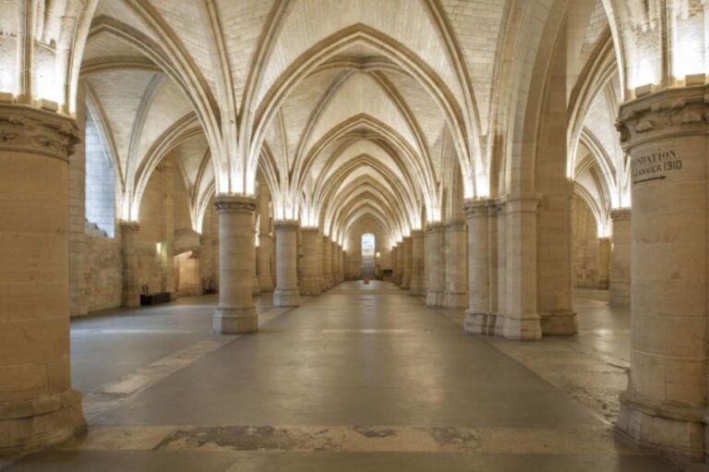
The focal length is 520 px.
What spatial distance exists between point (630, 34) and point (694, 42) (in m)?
0.63

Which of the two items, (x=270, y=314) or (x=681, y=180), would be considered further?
(x=270, y=314)

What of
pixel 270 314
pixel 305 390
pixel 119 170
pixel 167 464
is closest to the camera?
pixel 167 464

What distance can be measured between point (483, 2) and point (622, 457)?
35.6ft

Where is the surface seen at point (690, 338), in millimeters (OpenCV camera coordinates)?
(3213, 978, 5000)

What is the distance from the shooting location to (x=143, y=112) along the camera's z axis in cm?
2095

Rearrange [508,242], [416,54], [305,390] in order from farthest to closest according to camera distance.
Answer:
[416,54] → [508,242] → [305,390]

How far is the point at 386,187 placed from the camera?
4178 cm

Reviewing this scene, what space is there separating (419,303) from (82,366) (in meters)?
16.5

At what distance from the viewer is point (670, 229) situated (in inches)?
201

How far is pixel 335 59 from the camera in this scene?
699 inches

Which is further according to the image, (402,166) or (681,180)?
(402,166)

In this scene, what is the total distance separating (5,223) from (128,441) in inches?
100

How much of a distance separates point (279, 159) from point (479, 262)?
468 inches

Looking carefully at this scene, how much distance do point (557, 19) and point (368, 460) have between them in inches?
364

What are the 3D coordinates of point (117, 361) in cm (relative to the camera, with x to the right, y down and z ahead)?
(-444, 235, 981)

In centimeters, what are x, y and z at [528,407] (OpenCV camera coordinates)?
(218, 216, 657)

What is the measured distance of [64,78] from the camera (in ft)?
19.1

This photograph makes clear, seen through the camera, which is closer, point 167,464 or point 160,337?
point 167,464

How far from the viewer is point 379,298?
27000mm

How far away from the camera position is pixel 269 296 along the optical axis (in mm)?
29594

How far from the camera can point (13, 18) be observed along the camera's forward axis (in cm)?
536

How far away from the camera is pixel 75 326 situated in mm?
15562
